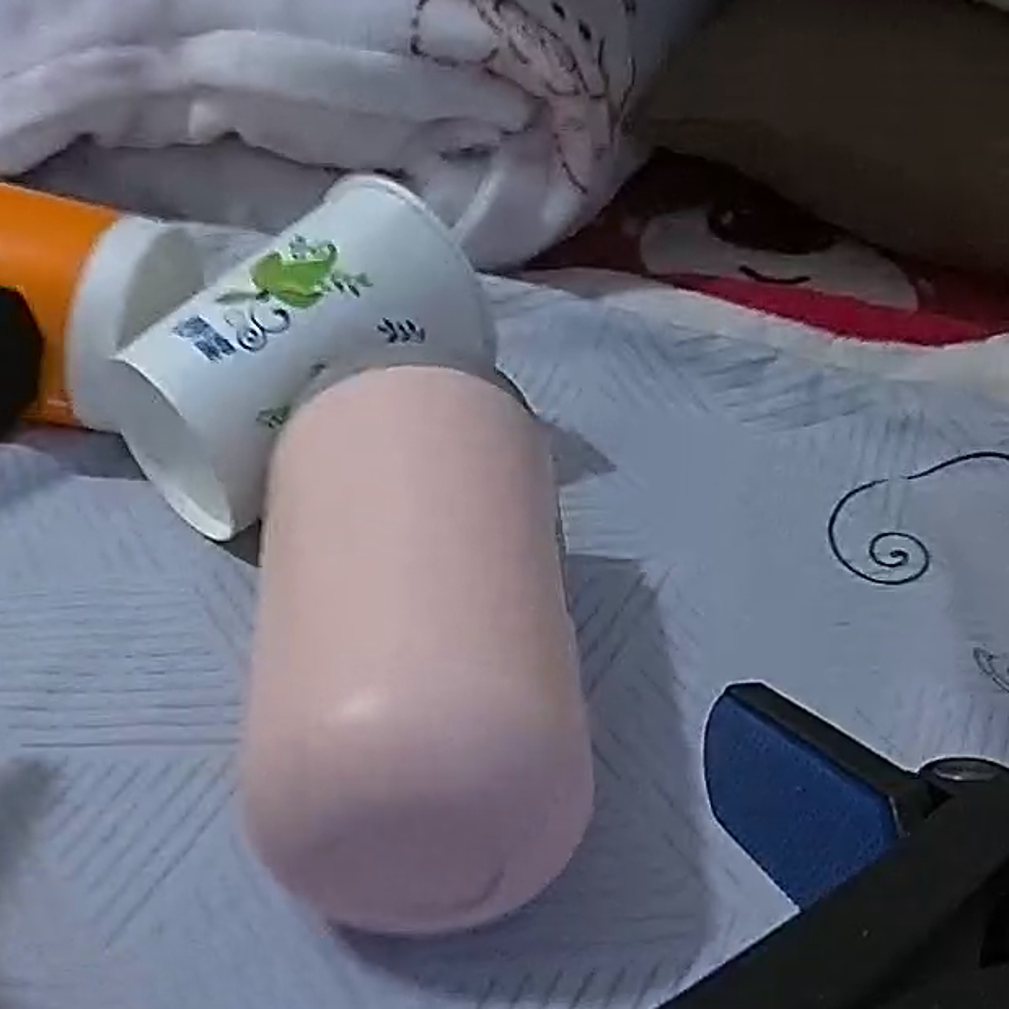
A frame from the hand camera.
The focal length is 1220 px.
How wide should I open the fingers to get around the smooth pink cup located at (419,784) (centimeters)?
Approximately 5.8 cm.
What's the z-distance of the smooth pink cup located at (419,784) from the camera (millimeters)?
Approximately 189 mm.
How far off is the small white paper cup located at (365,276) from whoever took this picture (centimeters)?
Approximately 29.5 cm.
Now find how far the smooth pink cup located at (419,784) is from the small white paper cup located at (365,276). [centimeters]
Approximately 14.1 cm.
